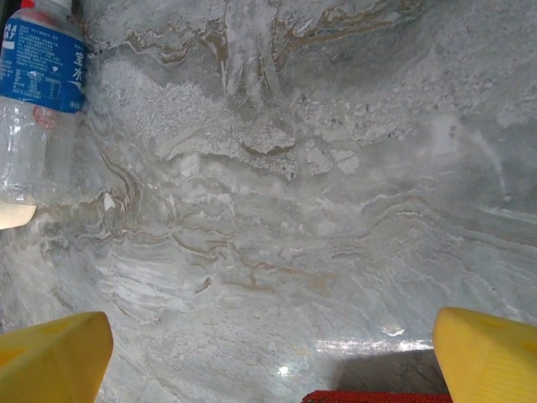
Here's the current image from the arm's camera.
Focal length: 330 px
Operator: Is the blue-labelled bottle left or right of the gripper, and by how much in centimeters?
Robot: My estimate is 20 cm left.
Operator: In the gripper's own coordinates, how far up or down is the blue-labelled bottle from its approach axis in centimeters?
Robot: The blue-labelled bottle is 7 cm up.
Operator: Tool tip moves 10 cm along its heading. Still short of the blue-labelled bottle afterwards? Write 1 for yes and 0 for no.
Robot: 1
